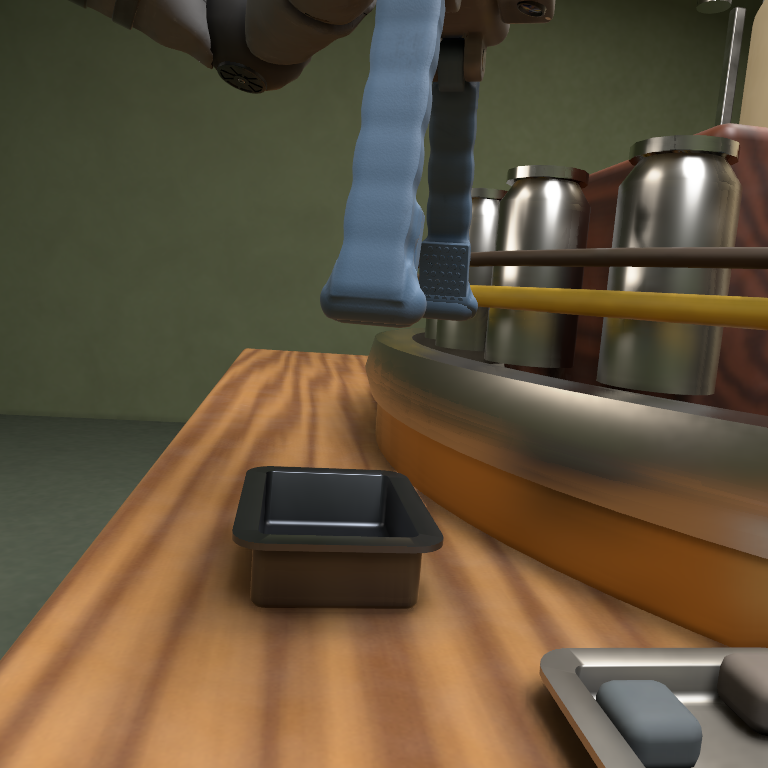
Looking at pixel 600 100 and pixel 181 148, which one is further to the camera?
pixel 600 100

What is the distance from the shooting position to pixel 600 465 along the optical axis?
1.388ft

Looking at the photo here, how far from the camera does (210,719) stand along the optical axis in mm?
287

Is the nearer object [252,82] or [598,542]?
[598,542]

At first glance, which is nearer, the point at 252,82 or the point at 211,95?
the point at 252,82

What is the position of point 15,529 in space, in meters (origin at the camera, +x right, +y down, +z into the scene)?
(-1.289, 0.509, 2.347)

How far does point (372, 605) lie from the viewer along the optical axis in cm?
39.5

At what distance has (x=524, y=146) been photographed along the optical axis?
14.341 feet

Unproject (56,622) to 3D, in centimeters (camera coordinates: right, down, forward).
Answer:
(-17.4, 12.7, 35.6)

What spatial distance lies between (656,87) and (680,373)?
4688mm

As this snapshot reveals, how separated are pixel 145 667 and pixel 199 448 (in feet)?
1.456

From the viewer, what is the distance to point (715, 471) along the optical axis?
371 mm

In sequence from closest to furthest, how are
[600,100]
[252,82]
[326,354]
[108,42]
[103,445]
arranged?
[252,82], [326,354], [103,445], [108,42], [600,100]

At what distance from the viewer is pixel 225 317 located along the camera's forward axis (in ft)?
13.996

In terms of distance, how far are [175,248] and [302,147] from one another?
1010 millimetres

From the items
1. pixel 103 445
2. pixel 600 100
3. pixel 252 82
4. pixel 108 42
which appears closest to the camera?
pixel 252 82

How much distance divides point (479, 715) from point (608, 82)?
15.804 ft

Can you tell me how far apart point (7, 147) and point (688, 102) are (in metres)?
4.312

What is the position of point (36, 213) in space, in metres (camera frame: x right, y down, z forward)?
(-2.088, -1.024, 4.031)

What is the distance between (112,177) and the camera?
13.323 feet

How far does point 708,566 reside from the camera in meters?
0.392

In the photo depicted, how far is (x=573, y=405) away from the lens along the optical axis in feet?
1.470

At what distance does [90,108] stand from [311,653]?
173.29 inches
